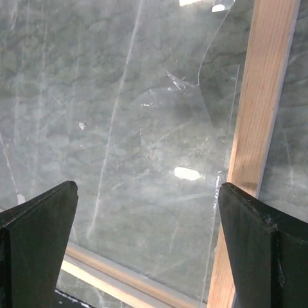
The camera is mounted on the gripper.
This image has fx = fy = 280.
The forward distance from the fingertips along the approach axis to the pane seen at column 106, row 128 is 0.071 meters.
